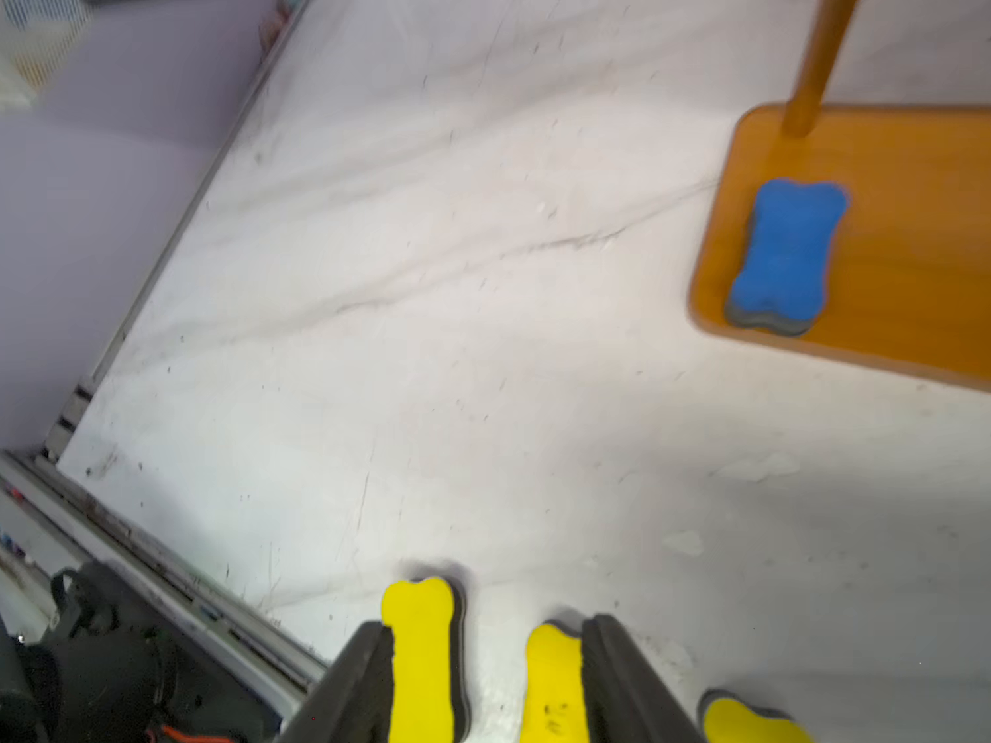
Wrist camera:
State the gripper-frame displacement from the fingertips to the blue eraser seen at <777, 299>. Report lengths in centimetres.
13.0 right; 3.2 up; 13.6 forward
what sideways move puts the gripper in line with the yellow eraser seen at <419, 605>? Report lengths in centimetres.
3.4 left
I need the approach-axis distance from the fingertips to the yellow eraser seen at <419, 605>. Report lengths in centimetres. Digits only.
9.2
